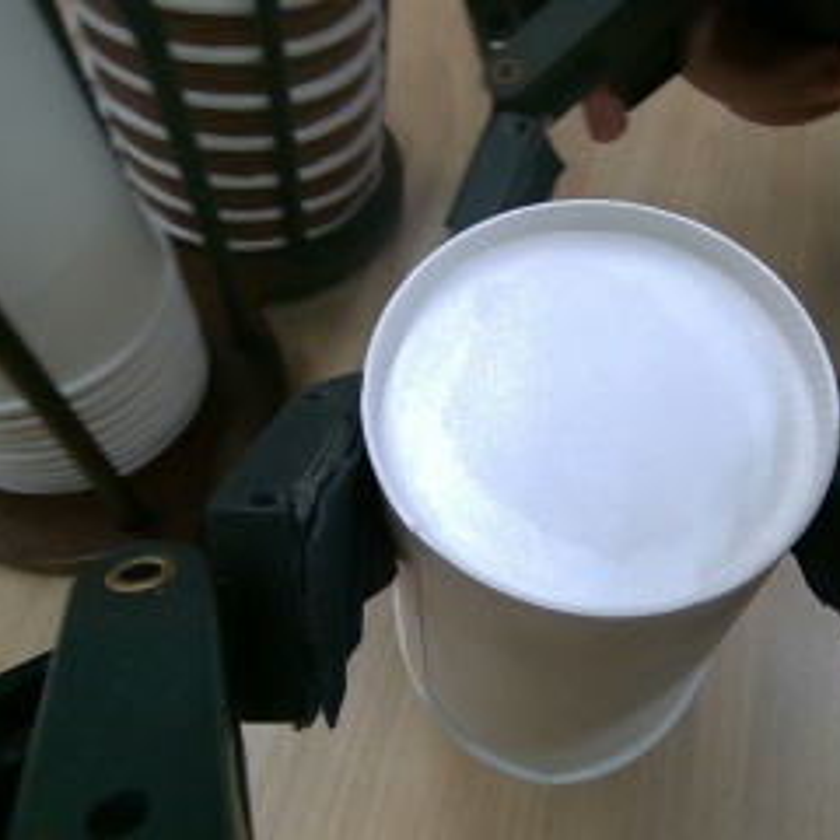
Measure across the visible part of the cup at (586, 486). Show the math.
True size ≈ 4.6 cm
Opposite edges: (371, 346), (749, 593)
Size in pixels = √((749 - 371)² + (593 - 346)²) = 452 px
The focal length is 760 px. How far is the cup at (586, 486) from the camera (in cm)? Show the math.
Depth = focal length × true size / size in pixels = 760 × 4.6 / 452 = 7.7 cm
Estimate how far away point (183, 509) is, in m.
0.21
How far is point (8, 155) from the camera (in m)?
0.14
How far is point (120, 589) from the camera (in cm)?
6.6
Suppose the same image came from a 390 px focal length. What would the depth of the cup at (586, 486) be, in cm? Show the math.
Depth = focal length × true size / size in pixels = 390 × 4.6 / 452 = 4.0 cm
